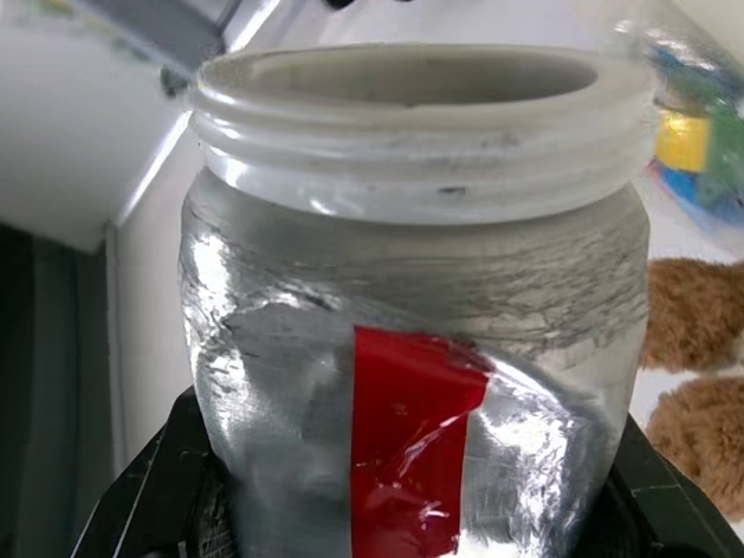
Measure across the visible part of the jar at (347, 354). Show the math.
Real span ≈ 5.0 cm
Endpoints: (189, 351), (636, 362)
Span in the image = sqrt((636 - 189)^2 + (362 - 351)^2) = 447 px
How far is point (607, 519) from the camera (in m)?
0.064
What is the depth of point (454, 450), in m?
0.056
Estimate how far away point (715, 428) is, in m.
0.240
